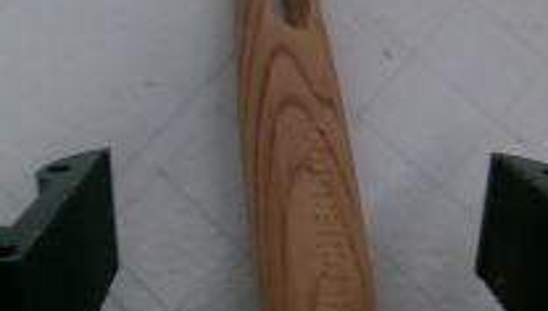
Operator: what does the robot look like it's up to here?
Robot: It seems to be lining up its open gripper to pick up the wooden-handled utensil.
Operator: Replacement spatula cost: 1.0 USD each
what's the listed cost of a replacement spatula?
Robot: 1.0 USD each
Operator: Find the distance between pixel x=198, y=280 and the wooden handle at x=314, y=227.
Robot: 3cm
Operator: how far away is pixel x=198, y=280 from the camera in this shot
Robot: 12cm
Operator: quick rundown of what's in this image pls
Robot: A wooden handle with visible grain, engraved lettering and a hole near its end lies on a whitish surface with faint diagonal lines, between two dark gripper fingers.
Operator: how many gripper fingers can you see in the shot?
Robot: Two gripper fingers are visible.
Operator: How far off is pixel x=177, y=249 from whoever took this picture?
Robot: 12cm
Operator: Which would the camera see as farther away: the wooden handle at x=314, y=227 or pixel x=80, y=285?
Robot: the wooden handle at x=314, y=227
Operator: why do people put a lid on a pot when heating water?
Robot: A lid traps heat and steam, so the water boils faster.
